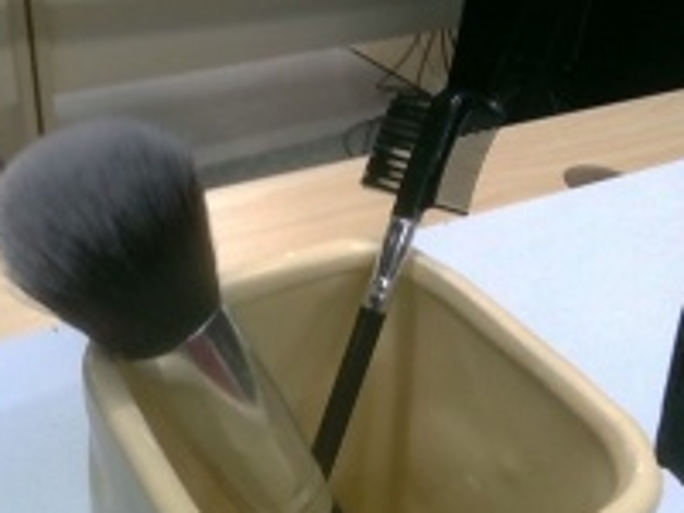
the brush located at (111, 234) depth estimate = 10.8 cm.
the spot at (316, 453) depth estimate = 16.6 cm.
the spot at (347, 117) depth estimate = 196.1 cm.
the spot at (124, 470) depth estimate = 11.6 cm.
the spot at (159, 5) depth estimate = 141.9 cm.
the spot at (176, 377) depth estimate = 12.7 cm.
